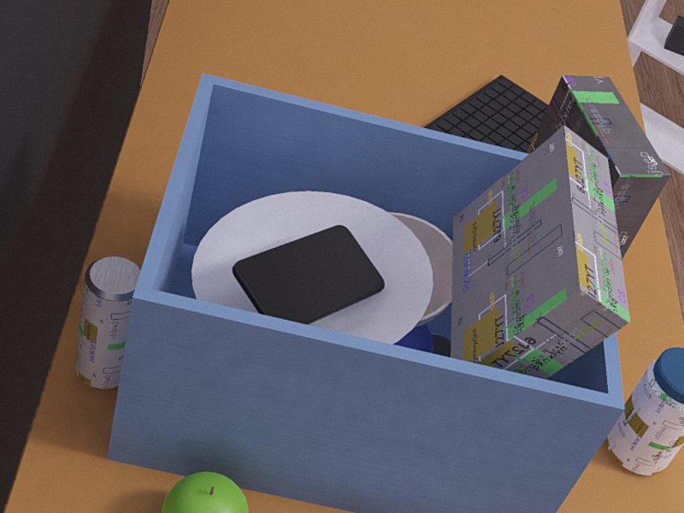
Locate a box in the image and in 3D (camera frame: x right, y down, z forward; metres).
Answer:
(539, 262), at (0.163, 0.005, 0.957)

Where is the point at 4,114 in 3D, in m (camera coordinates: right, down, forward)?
(-0.315, -0.132, 1.078)

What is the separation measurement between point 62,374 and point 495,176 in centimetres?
46.0

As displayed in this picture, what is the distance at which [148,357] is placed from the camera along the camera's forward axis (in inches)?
36.87

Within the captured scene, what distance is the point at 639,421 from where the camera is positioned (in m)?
1.128

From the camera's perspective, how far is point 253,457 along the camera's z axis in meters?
1.018

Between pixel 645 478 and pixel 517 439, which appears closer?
pixel 517 439

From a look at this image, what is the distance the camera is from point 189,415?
984 millimetres

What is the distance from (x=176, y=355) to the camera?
0.931 m

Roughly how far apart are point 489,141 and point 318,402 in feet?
2.042

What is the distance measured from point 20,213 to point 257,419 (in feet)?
1.504

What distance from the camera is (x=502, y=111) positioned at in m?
1.530

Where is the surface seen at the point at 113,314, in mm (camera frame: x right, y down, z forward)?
(-200, 51, 1013)

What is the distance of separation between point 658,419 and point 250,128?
0.484 metres

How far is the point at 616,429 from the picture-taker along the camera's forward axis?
116.6cm

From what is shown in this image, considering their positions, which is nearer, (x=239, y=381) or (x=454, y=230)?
(x=239, y=381)

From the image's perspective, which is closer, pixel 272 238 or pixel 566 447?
pixel 566 447

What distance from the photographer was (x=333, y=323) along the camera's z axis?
1.026m
